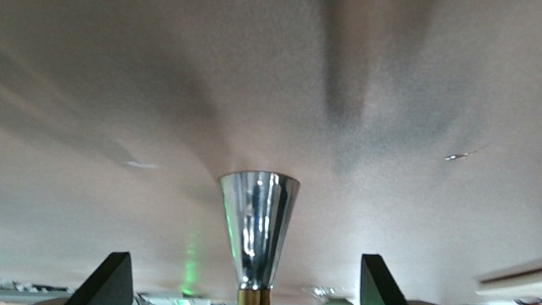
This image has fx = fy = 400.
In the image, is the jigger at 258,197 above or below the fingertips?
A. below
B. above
B

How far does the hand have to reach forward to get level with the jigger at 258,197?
1.3 cm

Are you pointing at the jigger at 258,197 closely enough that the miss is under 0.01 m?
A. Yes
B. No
B

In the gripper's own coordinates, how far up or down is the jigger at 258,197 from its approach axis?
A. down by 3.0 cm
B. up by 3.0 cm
B

